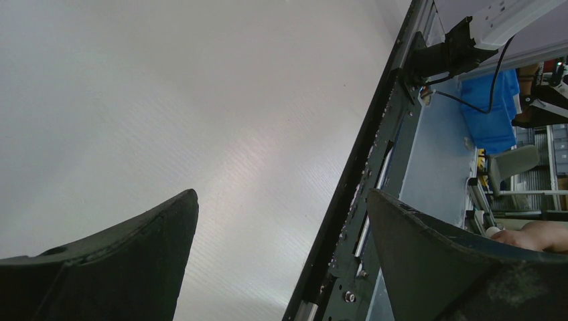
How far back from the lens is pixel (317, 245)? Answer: The camera is 370 mm from pixel (317, 245).
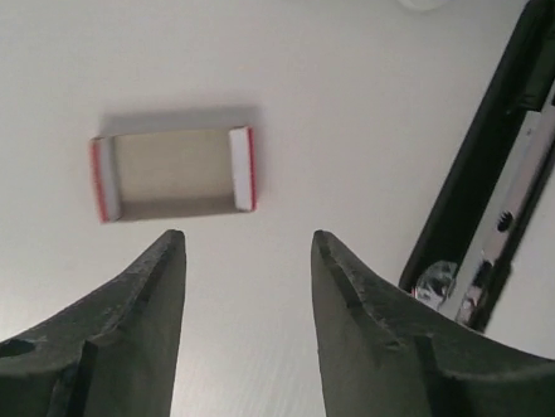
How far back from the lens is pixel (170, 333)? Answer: The camera is 116 mm from pixel (170, 333).
